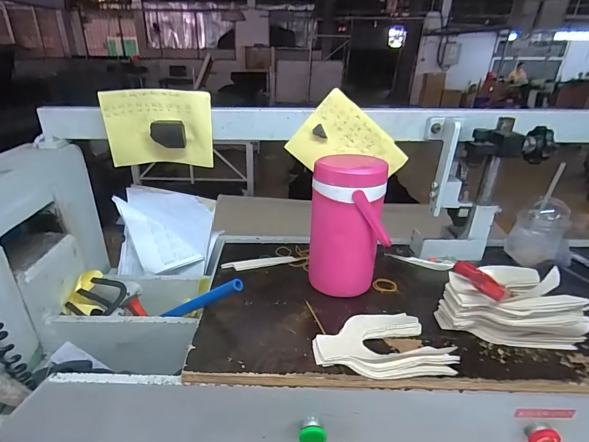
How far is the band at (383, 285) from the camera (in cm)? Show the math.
Endpoints: (372, 285), (398, 286)
Real size ≈ 4.8 cm
Apparent size = √((398 - 372)² + (286 - 285)²) = 26 px
Focal length ≈ 360 px
Depth = focal length · real size / apparent size = 360 · 4.8 / 26 = 66.5 cm
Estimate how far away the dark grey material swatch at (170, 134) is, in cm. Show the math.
Endpoints: (149, 134), (185, 134)
Real size ≈ 7.2 cm
Apparent size = 185 - 149 = 36 px
Depth = focal length · real size / apparent size = 360 · 7.2 / 36 = 72.0 cm
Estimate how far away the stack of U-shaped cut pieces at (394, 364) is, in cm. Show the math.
Endpoints: (312, 353), (456, 348)
Real size ≈ 20.8 cm
Apparent size = √((456 - 312)² + (353 - 348)²) = 144 px
Depth = focal length · real size / apparent size = 360 · 20.8 / 144 = 52.0 cm
